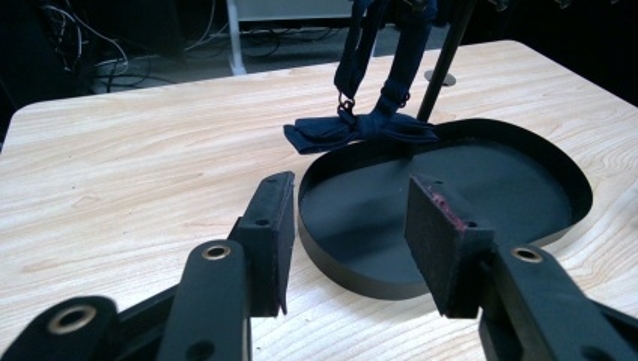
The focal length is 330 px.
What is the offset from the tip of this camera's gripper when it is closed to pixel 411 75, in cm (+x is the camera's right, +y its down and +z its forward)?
(5.2, -7.7, 10.4)

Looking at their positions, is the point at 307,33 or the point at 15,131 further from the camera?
the point at 307,33

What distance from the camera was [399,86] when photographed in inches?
8.79

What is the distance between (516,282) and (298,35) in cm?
215.9

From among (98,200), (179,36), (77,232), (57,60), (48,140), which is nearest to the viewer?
(77,232)

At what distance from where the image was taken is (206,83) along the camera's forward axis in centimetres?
44.0

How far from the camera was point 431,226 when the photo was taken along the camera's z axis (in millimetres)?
86

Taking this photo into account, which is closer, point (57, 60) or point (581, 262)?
point (581, 262)

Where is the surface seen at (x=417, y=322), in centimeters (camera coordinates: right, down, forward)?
(7.4, 10.6, 24.4)

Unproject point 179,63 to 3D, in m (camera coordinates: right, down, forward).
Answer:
(-0.719, -0.603, 1.675)

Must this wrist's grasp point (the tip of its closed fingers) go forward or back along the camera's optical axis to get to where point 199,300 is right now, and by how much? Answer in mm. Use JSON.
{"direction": "back", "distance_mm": 58}

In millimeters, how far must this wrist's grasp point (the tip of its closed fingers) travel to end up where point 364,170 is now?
235

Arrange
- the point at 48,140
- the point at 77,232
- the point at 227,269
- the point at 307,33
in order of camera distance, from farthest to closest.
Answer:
the point at 307,33
the point at 48,140
the point at 77,232
the point at 227,269

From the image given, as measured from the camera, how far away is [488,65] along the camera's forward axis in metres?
0.545

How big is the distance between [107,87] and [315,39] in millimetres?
1154

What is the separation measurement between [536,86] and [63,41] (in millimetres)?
1752

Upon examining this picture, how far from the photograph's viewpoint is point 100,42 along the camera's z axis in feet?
5.213

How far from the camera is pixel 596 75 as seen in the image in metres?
0.816

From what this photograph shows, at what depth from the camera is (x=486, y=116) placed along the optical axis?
439 mm

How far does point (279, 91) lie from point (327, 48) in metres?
1.617

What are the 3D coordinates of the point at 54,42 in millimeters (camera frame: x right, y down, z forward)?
(-1079, -564, 1323)

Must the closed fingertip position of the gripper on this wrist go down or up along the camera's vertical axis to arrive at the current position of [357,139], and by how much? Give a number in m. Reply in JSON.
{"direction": "up", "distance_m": 0.038}

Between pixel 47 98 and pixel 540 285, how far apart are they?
168.1cm

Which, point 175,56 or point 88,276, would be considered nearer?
point 88,276

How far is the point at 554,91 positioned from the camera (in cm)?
50.4

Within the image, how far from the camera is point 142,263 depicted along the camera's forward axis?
0.844 ft

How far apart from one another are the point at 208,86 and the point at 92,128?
14.5cm
